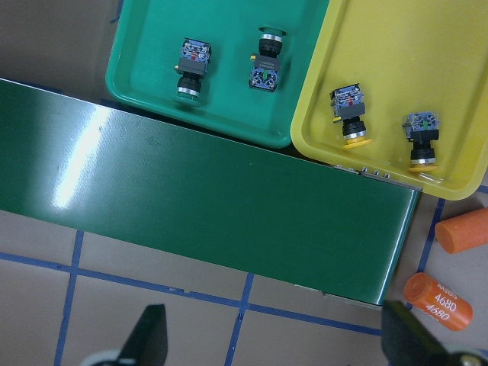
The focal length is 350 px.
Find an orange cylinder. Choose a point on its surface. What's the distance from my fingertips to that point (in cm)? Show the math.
Where the fingertips would meet: at (271, 310), depth ~ 16.0 cm
Orange cylinder: at (424, 293), depth ~ 48.0 cm
Forward = object depth - fingertip depth = 48.0 - 16.0 = 32.0 cm
Right of the fingertips ~ 23.0 cm
Down from the fingertips ~ 9.2 cm
Straight-line distance = sqrt(forward**2 + right**2 + down**2) = sqrt(32.0**2 + 23.0**2 + 9.2**2) = 40.5 cm
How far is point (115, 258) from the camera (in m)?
0.50
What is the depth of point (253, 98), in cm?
47.6
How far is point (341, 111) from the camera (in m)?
0.45
